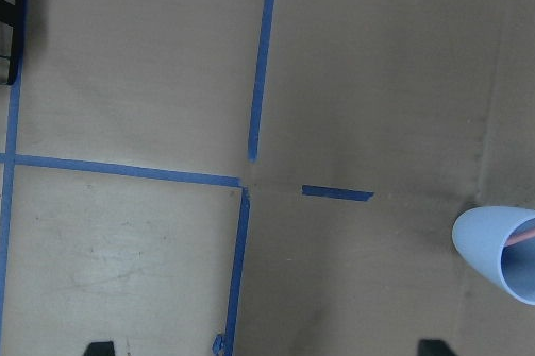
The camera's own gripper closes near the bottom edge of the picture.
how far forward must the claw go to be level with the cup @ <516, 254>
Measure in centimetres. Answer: The cup @ <516, 254> lies ahead of the gripper tips, along the gripper axis, by 31.9 cm.
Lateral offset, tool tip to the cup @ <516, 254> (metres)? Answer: To line the gripper up with the cup @ <516, 254>, it needs to move 0.270 m right.
